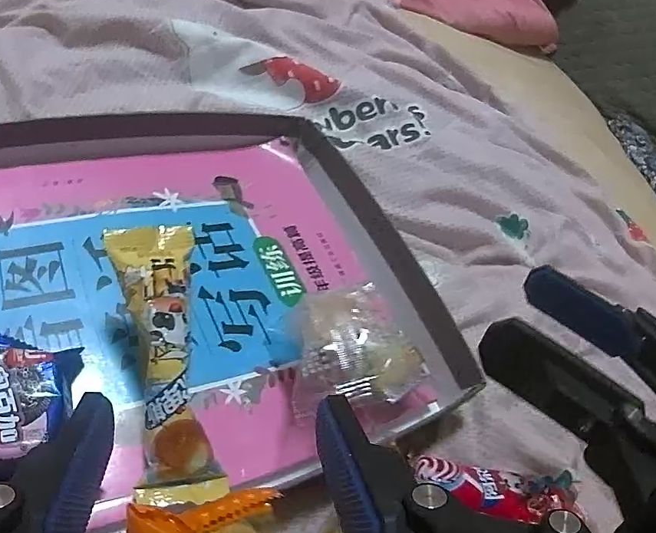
[request] Work out how far the point at (47, 97) is from the red pack near (490, 482).
[reply] 37.1 cm
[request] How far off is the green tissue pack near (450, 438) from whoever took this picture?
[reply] I can't see the green tissue pack here.
[request] Who's closer to the camera, the point at (88, 140) or the point at (313, 305)?
[reply] the point at (313, 305)
[request] Give a pixel on a yellow pack, and its distance along the optical axis in cm.
[reply] (164, 339), 16.8 cm
